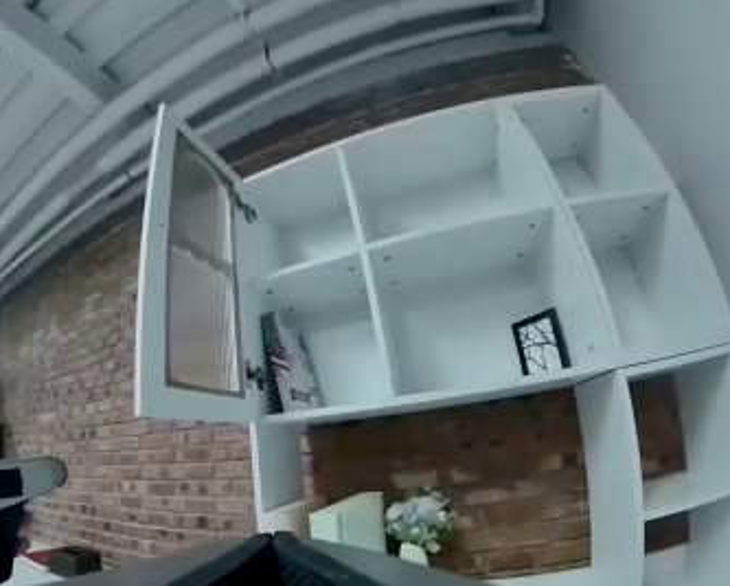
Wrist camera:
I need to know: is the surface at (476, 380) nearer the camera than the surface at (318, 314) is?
Yep
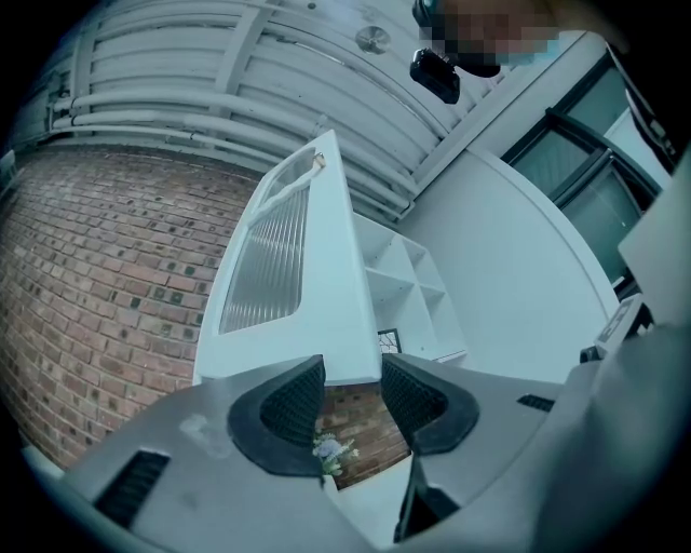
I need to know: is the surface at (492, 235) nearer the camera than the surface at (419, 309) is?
Nope
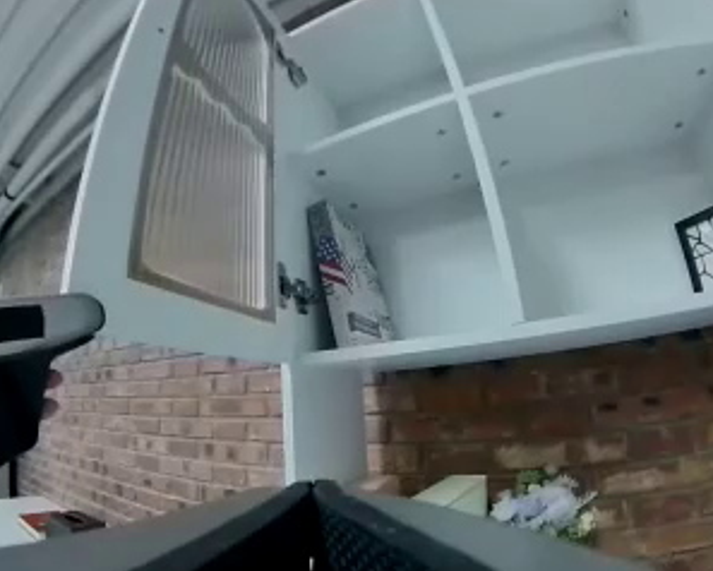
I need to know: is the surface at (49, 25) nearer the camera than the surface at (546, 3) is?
Nope
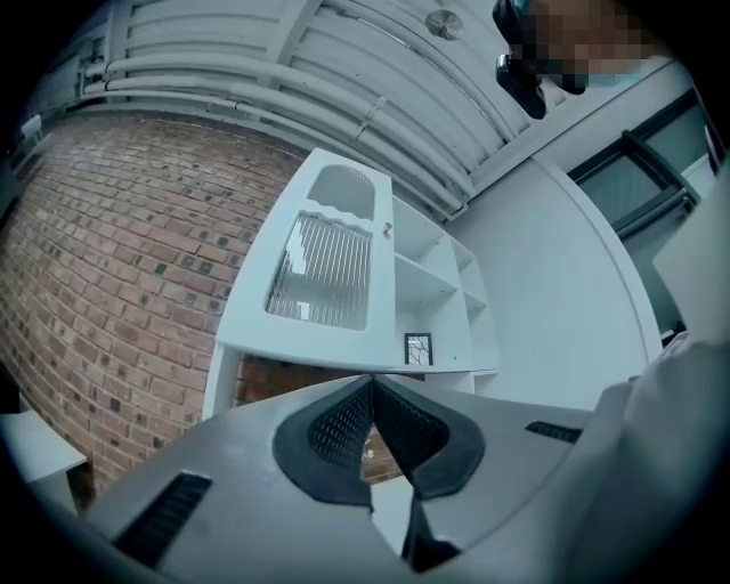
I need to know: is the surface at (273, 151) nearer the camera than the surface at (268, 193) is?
Nope
